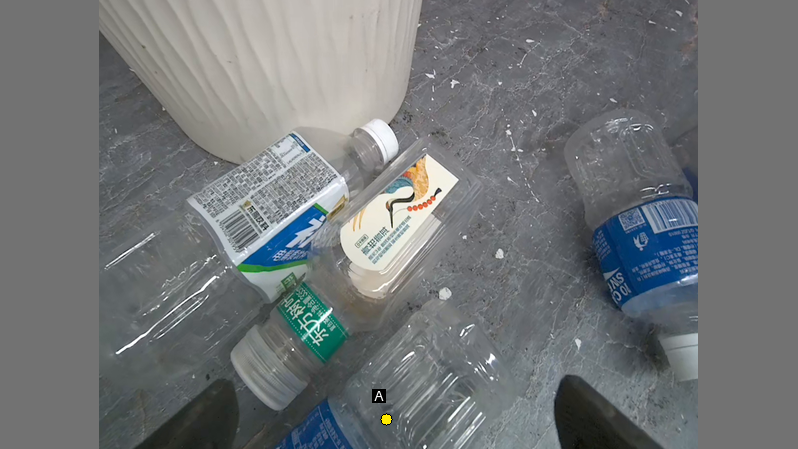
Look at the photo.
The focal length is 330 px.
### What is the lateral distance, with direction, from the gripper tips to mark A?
Left: 0.4 cm

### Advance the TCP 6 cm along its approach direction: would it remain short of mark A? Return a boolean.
False

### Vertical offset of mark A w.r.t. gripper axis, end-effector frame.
Down: 5.0 cm

